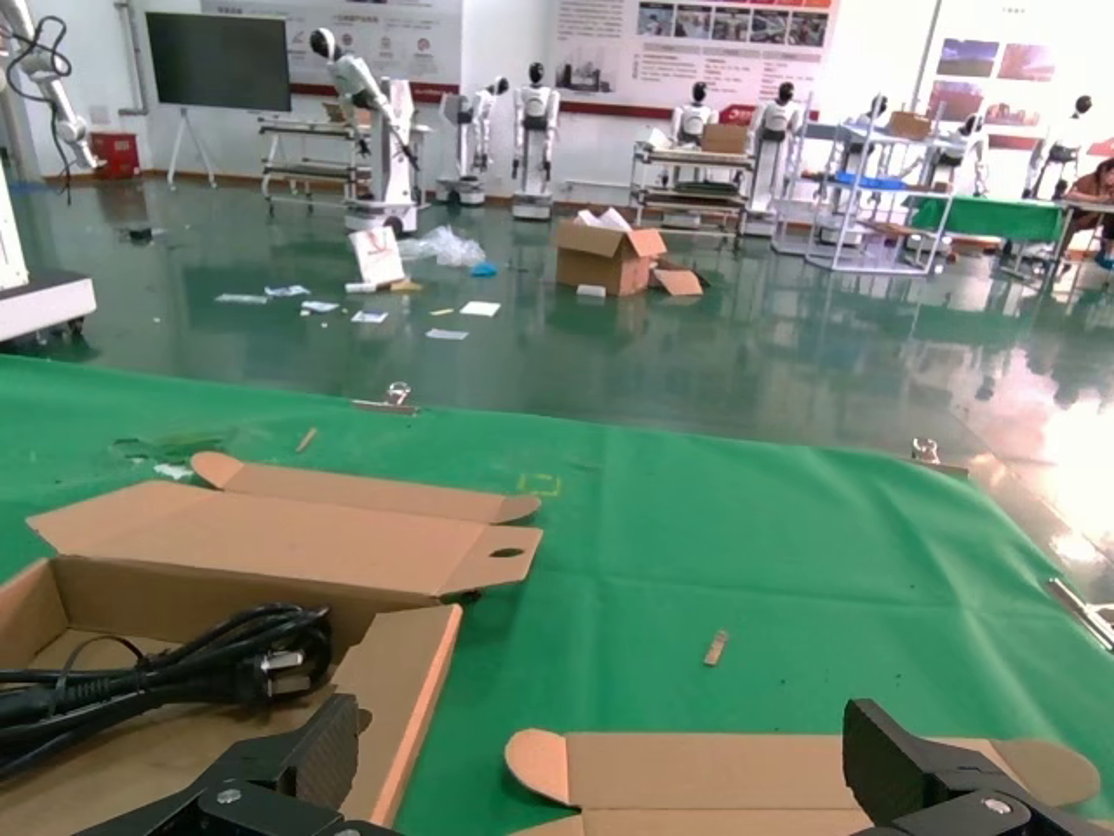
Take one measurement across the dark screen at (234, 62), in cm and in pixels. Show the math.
Actual size ≈ 97.5 cm
Edges: (151, 58), (288, 66)
Apparent size = √((288 - 151)² + (66 - 58)²) = 137 px
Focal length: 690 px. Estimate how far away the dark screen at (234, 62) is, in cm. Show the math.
Depth = focal length · actual size / apparent size = 690 · 97.5 / 137 = 491.1 cm
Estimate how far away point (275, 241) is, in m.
4.097
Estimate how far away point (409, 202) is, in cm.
435.4
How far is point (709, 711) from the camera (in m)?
0.404
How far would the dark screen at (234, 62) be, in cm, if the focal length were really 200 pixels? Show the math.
Depth = focal length · actual size / apparent size = 200 · 97.5 / 137 = 142.3 cm
